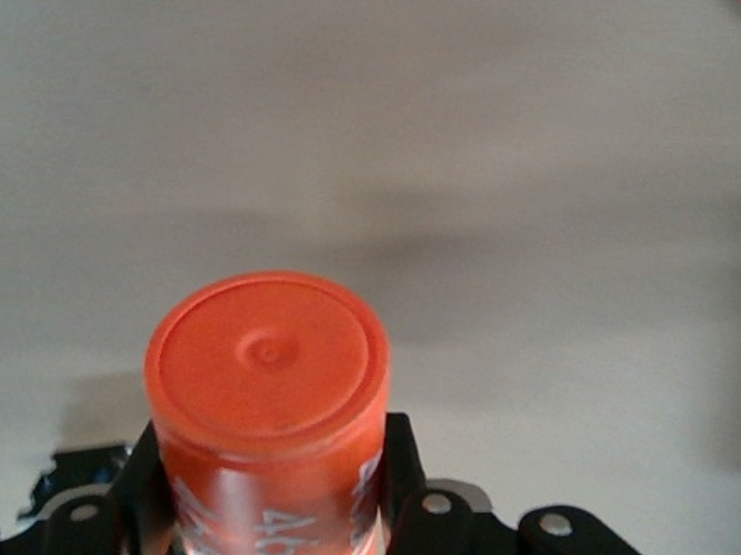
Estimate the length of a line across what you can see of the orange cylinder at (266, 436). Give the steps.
True span ≈ 4.0 cm
Edges: (158, 436), (383, 436)
Apparent span = 383 − 158 = 225 px
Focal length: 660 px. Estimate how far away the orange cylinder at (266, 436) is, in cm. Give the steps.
Depth = focal length × true span ÷ apparent span = 660 × 4.0 ÷ 225 = 11.7 cm
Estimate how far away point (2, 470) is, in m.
0.26
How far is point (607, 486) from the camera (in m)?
0.23
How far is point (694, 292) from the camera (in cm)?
17.6
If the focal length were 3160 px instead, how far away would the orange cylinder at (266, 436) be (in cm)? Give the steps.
Depth = focal length × true span ÷ apparent span = 3160 × 4.0 ÷ 225 = 56.2 cm
